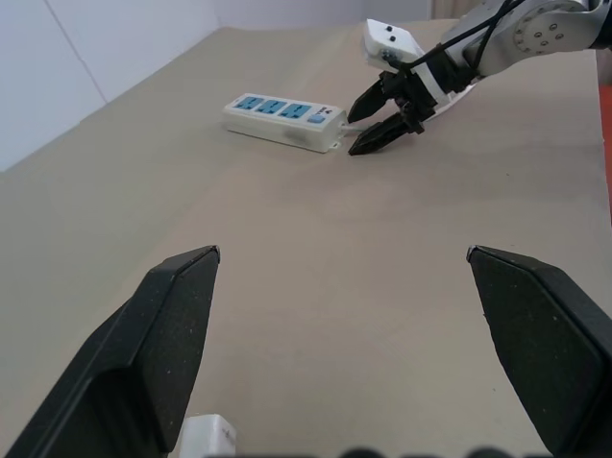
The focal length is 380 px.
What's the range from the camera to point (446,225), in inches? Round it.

13 inches

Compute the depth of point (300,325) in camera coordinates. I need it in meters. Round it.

0.29 meters

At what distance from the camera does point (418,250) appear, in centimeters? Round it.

32 centimeters

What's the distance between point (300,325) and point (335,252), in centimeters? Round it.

8 centimeters

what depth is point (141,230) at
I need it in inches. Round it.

16 inches

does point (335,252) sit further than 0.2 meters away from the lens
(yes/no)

Yes

